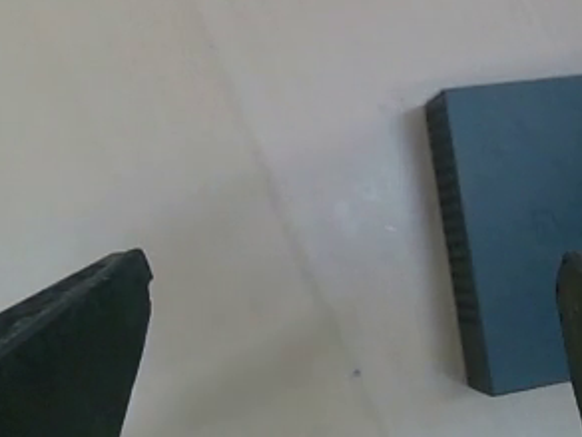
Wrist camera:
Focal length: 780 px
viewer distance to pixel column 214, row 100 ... 25.7 centimeters.
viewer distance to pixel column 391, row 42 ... 26.4 centimeters.
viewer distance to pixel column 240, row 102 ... 25.8 centimeters.
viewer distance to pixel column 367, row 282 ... 25.8 centimeters.
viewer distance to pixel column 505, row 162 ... 24.1 centimeters.
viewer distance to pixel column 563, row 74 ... 27.0 centimeters.
